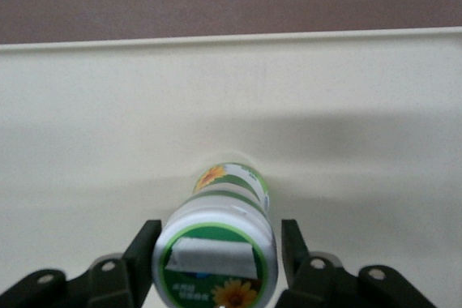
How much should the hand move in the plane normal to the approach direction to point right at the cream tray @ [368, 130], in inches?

3.6 in to the right and 1.6 in up

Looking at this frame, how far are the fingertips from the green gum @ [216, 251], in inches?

About 1.1 in

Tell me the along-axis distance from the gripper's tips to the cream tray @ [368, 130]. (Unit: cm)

About 5.5 cm

